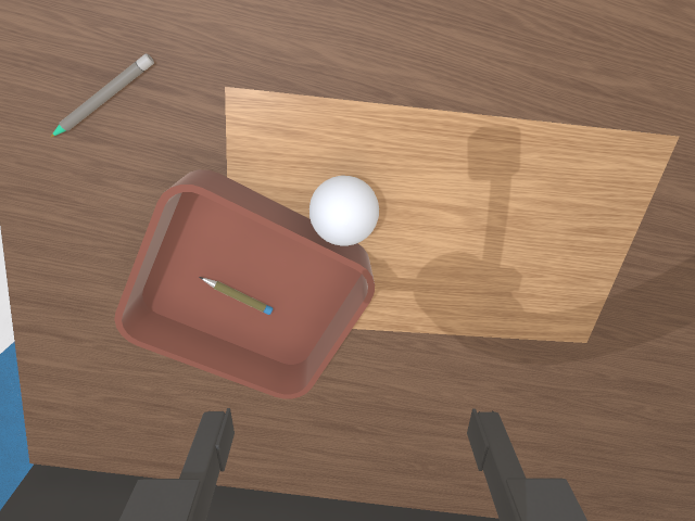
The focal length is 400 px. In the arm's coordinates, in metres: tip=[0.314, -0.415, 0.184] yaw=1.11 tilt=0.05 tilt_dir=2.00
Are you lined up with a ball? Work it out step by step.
Ball: at (343, 211)
Going straight down, the gripper lands at: (337, 211)
Gap right in the image: about 0.005 m
Gap up in the image: about 0.000 m
Image right, in the arm's axes = (cos(yaw), sin(yaw)) = (cos(1.11), sin(1.11)) = (0.445, 0.896)
Image up, in the arm's axes = (-sin(yaw), cos(yaw)) = (-0.896, 0.445)
Move = gap right * image right + gap up * image up = 0.005 * (0.445, 0.896) + 0.000 * (-0.896, 0.445) = (0.002, 0.004) m
Goal = tip + move = (0.314, -0.415) + (0.002, 0.004) = (0.316, -0.411) m
Length of the move = sqrt(0.002^2 + 0.004^2) = 0.004 m
Lined up (within 0.02 m)? 0.004 < 0.02, so yes
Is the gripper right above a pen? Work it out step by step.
Pen: at (238, 295)
Going straight down, the gripper lands at: (337, 211)
Gap right in the image: about -0.109 m
Gap up in the image: about -0.116 m
Image right, in the arm's axes = (cos(yaw), sin(yaw)) = (cos(1.11), sin(1.11)) = (0.445, 0.896)
Image up, in the arm's axes = (-sin(yaw), cos(yaw)) = (-0.896, 0.445)
Move = gap right * image right + gap up * image up = -0.109 * (0.445, 0.896) + (-0.116) * (-0.896, 0.445) = (0.055, -0.149) m
Goal = tip + move = (0.314, -0.415) + (0.055, -0.149) = (0.369, -0.564) m
Length of the move = sqrt(0.055^2 + (-0.149)^2) = 0.159 m
Lined up (within 0.02 m)? 0.159 >= 0.02, so no
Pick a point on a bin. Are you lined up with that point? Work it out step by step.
Bin: at (252, 268)
Going straight down, the gripper lands at: (337, 211)
Gap right in the image: about -0.092 m
Gap up in the image: about -0.087 m
Image right, in the arm's axes = (cos(yaw), sin(yaw)) = (cos(1.11), sin(1.11)) = (0.445, 0.896)
Image up, in the arm's axes = (-sin(yaw), cos(yaw)) = (-0.896, 0.445)
Move = gap right * image right + gap up * image up = -0.092 * (0.445, 0.896) + (-0.087) * (-0.896, 0.445) = (0.037, -0.121) m
Goal = tip + move = (0.314, -0.415) + (0.037, -0.121) = (0.351, -0.536) m
Length of the move = sqrt(0.037^2 + (-0.121)^2) = 0.127 m
Lined up (within 0.02 m)? 0.127 >= 0.02, so no
